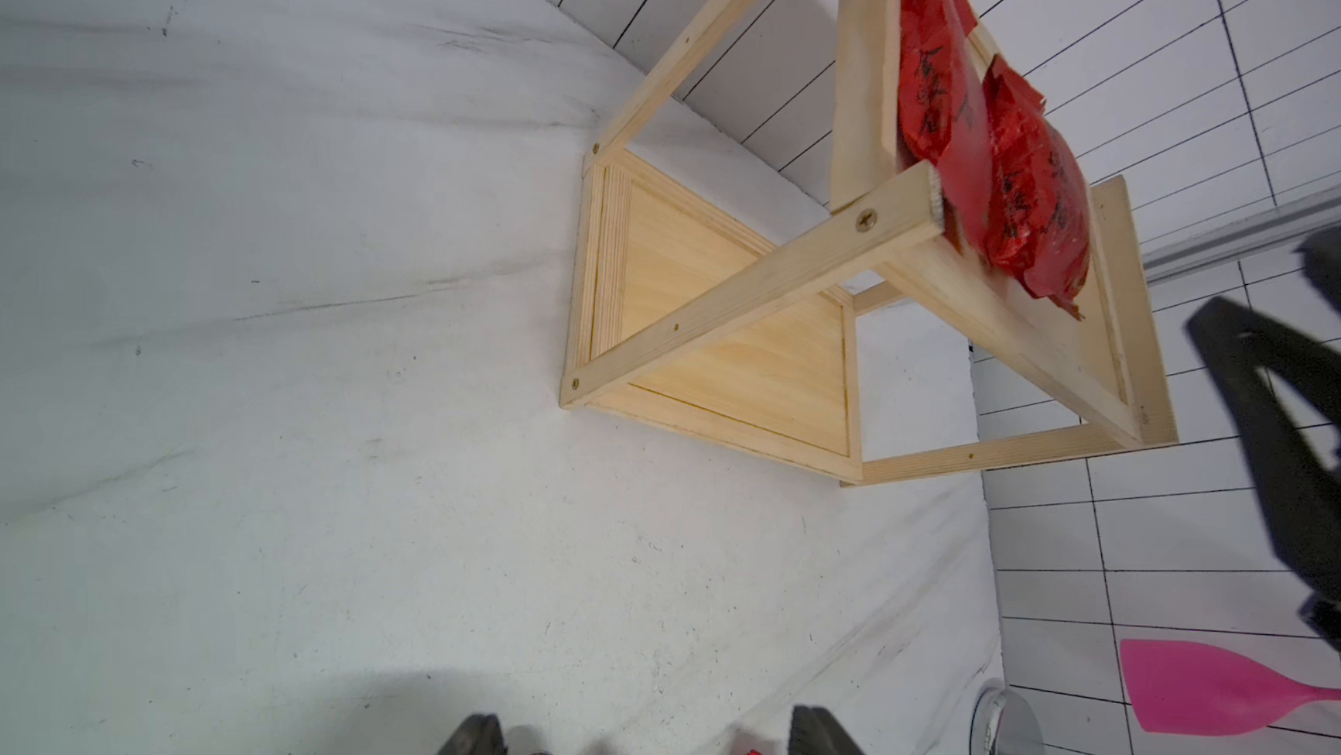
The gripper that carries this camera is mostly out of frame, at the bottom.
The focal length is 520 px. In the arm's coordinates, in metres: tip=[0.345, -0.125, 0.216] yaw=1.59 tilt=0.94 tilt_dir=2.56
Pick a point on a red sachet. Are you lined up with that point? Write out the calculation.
Red sachet: at (1038, 241)
Spot straight below the gripper: (379, 640)
Error right in the image: about 0.165 m
Error up in the image: about 0.142 m
Image right, in the arm's axes = (cos(yaw), sin(yaw)) = (cos(1.59), sin(1.59)) = (-0.019, 1.000)
Image up, in the arm's axes = (-sin(yaw), cos(yaw)) = (-1.000, -0.019)
Move = error right * image right + error up * image up = 0.165 * (-0.019, 1.000) + 0.142 * (-1.000, -0.019) = (-0.145, 0.162) m
New position = tip + move = (0.345, -0.125) + (-0.145, 0.162) = (0.200, 0.037) m
Length of the move = sqrt((-0.145)^2 + 0.162^2) = 0.217 m
Lined up (within 0.02 m)? 0.217 >= 0.02, so no
